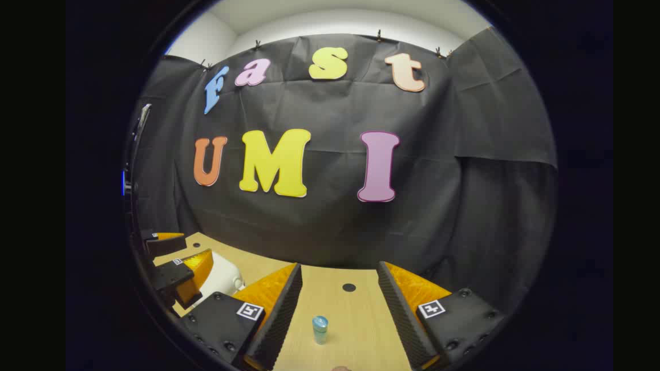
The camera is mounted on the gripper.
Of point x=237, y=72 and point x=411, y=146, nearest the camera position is point x=411, y=146.
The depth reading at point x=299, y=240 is 759 mm.
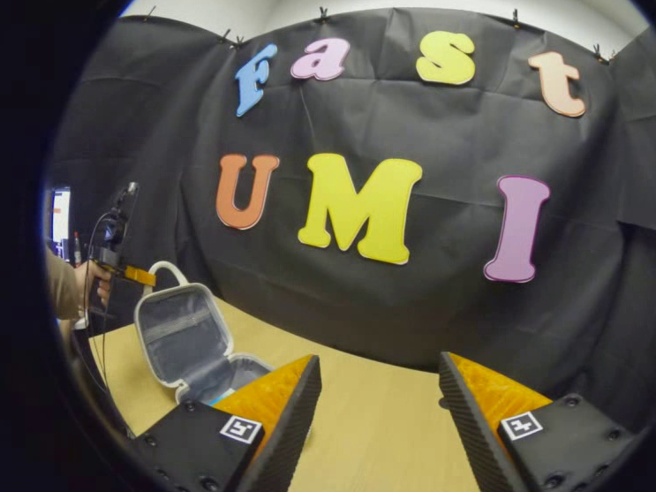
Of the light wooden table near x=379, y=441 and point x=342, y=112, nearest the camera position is the light wooden table near x=379, y=441.
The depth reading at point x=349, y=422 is 536 mm.
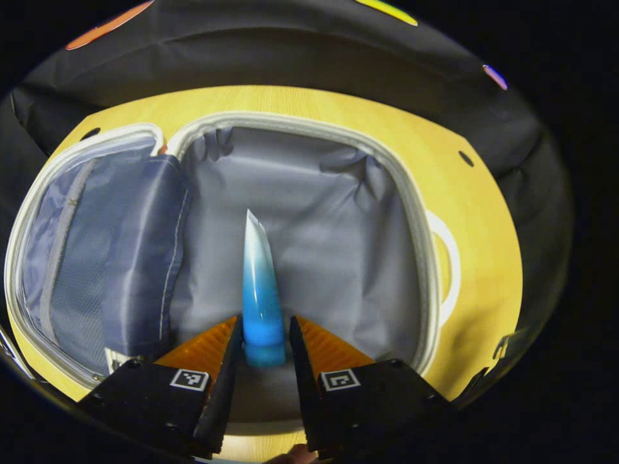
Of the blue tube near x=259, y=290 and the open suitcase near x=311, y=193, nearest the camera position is the blue tube.
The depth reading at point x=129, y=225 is 92 mm.
